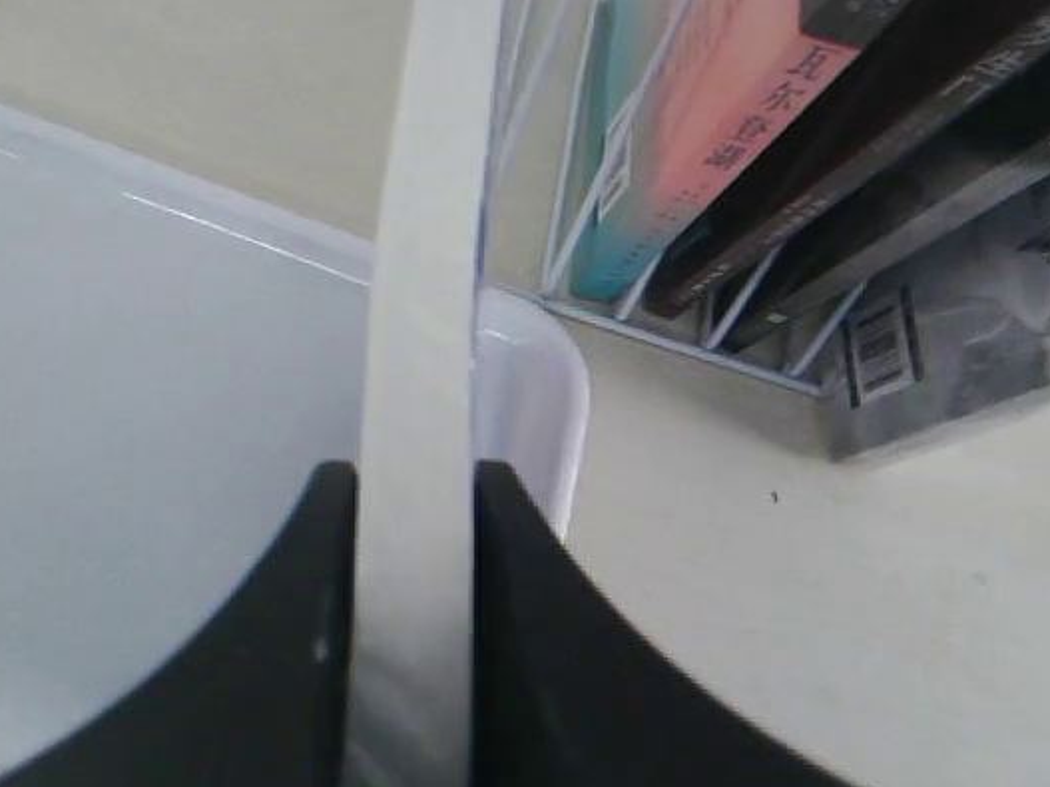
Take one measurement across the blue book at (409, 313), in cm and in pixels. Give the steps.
True span ≈ 1.1 cm
Endpoints: (370, 311), (475, 317)
Apparent span = √((475 - 370)² + (317 - 311)²) = 105 px
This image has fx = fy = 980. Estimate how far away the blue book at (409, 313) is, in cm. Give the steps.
Depth = focal length · true span / apparent span = 980 · 1.1 / 105 = 10.3 cm
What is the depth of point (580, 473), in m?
0.327
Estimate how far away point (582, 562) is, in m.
0.313
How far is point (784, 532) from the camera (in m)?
0.333
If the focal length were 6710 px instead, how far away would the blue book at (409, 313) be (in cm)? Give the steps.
Depth = focal length · true span / apparent span = 6710 · 1.1 / 105 = 70.3 cm
